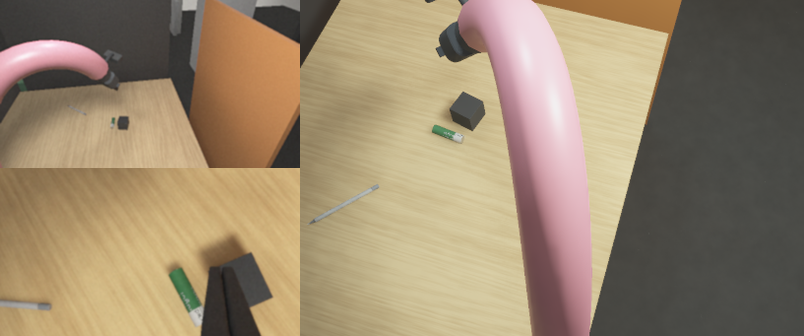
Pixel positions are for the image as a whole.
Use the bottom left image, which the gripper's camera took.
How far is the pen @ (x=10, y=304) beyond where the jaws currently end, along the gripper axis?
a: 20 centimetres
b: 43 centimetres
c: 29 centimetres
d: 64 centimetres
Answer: a
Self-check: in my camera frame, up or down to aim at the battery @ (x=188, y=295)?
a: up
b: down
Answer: b
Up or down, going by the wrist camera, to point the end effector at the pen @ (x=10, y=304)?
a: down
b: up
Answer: a
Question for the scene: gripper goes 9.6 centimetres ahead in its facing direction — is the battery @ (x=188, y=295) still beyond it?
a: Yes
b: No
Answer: a
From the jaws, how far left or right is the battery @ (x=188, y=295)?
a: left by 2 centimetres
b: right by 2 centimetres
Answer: a
